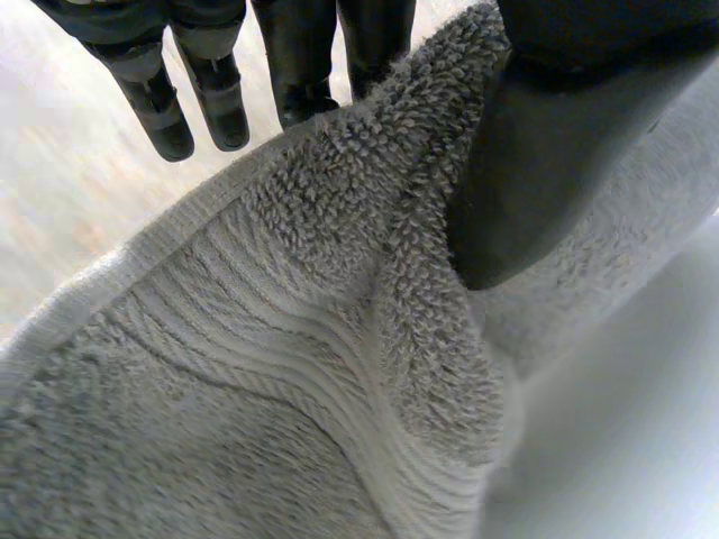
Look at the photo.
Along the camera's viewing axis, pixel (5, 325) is 534 millimetres out.
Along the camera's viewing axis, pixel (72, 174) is 579 millimetres out.
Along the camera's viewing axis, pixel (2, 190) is 549 millimetres out.
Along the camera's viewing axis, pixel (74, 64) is 592 millimetres out.
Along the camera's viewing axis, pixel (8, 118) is 560 millimetres out.
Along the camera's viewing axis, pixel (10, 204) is 550 millimetres out.
